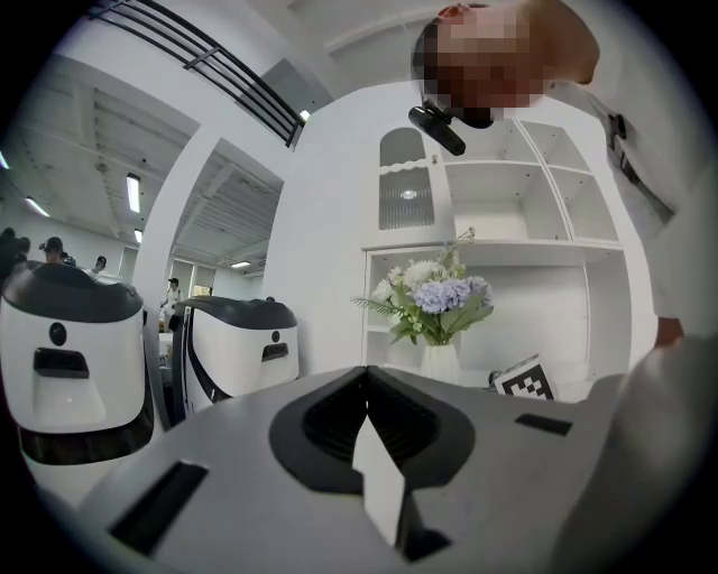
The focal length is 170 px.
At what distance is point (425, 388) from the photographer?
7.7 centimetres

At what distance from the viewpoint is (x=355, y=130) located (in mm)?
1166

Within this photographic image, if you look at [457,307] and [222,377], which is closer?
[457,307]

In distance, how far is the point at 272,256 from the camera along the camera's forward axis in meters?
1.343

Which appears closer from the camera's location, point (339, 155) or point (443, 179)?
point (443, 179)

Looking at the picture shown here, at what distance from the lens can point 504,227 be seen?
59.3cm

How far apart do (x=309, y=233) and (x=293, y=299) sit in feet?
1.572

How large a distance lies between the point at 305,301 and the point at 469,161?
1089 millimetres

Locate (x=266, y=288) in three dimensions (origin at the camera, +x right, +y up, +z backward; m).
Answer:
(-0.797, -0.022, -1.305)

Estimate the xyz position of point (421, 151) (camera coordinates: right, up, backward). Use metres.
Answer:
(0.225, 0.512, -0.527)

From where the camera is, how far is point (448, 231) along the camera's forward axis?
453 mm

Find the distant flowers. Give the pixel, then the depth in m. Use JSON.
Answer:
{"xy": [432, 297], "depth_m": 0.202}

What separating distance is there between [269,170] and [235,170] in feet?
1.486

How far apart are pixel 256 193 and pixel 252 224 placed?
104.0cm

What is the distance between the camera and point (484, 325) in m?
0.600

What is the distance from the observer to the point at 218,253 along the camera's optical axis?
14.090ft

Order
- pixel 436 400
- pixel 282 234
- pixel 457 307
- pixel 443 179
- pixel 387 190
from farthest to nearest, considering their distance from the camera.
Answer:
pixel 282 234 > pixel 387 190 > pixel 443 179 > pixel 457 307 > pixel 436 400

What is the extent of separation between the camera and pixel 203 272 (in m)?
4.544
